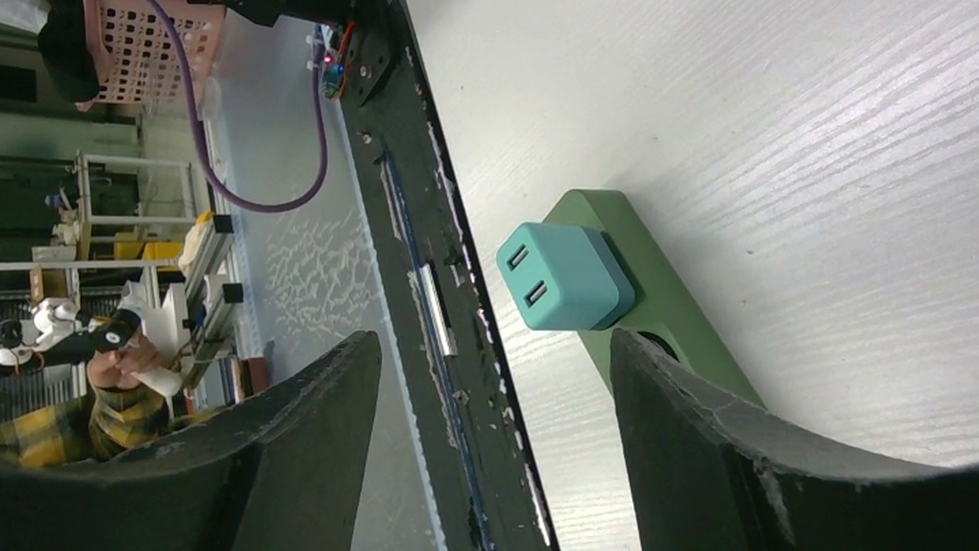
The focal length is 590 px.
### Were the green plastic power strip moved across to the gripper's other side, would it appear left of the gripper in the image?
yes

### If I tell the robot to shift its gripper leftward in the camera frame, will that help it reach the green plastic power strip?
no

